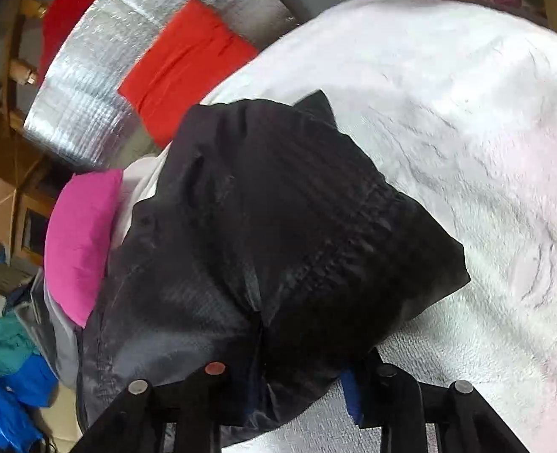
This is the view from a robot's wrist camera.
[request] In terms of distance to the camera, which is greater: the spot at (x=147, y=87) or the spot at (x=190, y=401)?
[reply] spot at (x=147, y=87)
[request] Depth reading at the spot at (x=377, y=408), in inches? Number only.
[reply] 2.4
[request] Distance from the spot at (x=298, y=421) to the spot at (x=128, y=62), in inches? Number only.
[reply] 40.7
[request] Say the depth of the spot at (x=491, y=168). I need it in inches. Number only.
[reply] 4.0
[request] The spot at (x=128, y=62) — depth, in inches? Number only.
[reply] 26.2
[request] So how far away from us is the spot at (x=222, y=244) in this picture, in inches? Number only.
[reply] 5.0
